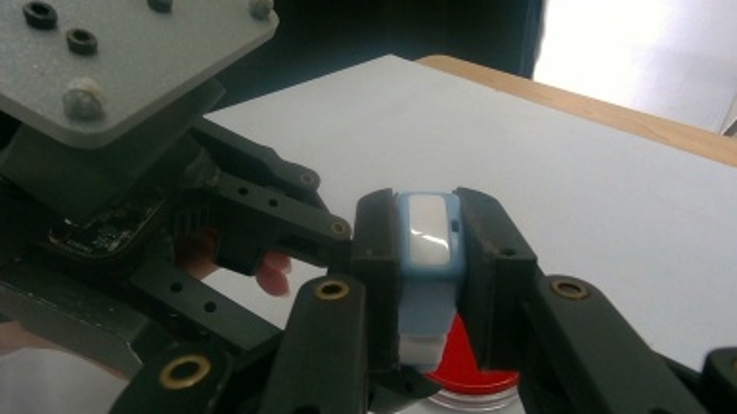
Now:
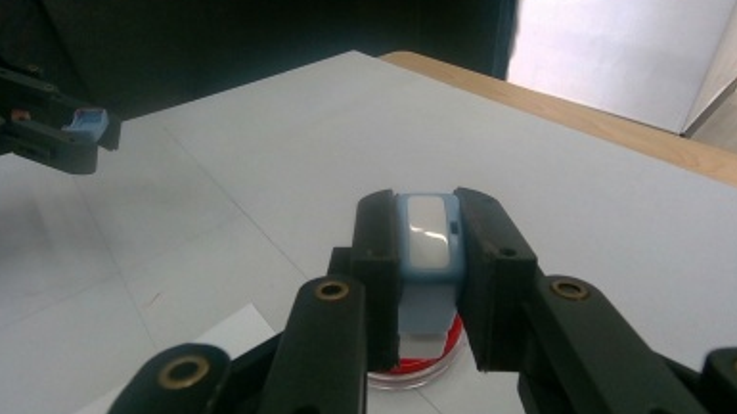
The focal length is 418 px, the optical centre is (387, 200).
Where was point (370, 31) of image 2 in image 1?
[396, 36]
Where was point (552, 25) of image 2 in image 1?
[580, 29]
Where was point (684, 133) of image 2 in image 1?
[719, 137]
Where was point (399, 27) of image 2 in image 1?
[424, 32]
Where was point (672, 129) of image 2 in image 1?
[711, 129]
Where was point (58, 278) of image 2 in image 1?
hidden
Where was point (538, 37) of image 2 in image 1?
[566, 40]
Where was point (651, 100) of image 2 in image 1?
[685, 104]
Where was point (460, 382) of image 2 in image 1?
hidden
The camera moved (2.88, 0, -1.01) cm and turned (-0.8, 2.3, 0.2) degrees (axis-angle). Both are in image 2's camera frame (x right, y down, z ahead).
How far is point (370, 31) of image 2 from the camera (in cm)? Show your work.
In image 1: (396, 36)
Lens distortion: small
With the camera's turn undone = (396, 36) rotated by (0.8, -2.3, -0.2) degrees = (379, 29)
Parallax in x = 379 - 370 = 9 px, too small to triangulate
Estimated depth ≈ 131.9 cm
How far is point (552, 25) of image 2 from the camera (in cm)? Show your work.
In image 1: (580, 29)
Lens distortion: small
With the camera's turn undone = (580, 29) rotated by (0.8, -2.3, -0.2) degrees = (560, 25)
Parallax in x = 560 - 552 = 8 px, too small to triangulate
Estimated depth ≈ 149.8 cm
